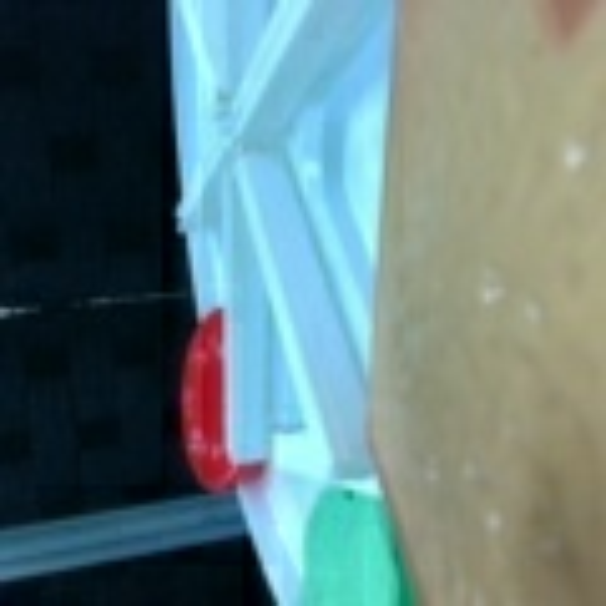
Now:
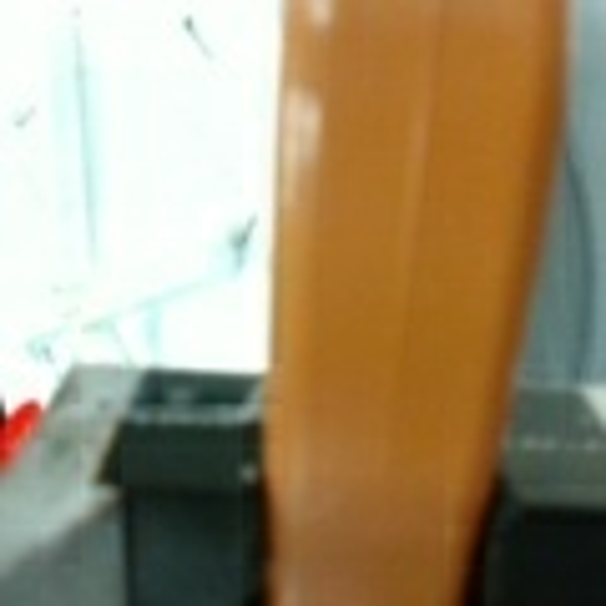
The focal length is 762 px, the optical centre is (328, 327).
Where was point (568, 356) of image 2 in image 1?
out of view
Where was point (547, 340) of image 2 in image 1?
out of view
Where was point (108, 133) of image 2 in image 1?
out of view
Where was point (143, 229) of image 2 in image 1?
out of view
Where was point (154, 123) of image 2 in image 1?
out of view
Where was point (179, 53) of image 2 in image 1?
out of view
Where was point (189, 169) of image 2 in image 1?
out of view
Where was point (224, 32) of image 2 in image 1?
out of view
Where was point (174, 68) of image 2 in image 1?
out of view
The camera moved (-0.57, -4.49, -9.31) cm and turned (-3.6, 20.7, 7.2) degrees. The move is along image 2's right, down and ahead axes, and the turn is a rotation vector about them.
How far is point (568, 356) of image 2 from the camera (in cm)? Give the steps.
Match in image 1: out of view, so can't triangulate
Depth by eye ~ 22.4 cm
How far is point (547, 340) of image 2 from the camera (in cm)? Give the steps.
Match in image 1: out of view, so can't triangulate
Depth by eye ~ 22.6 cm
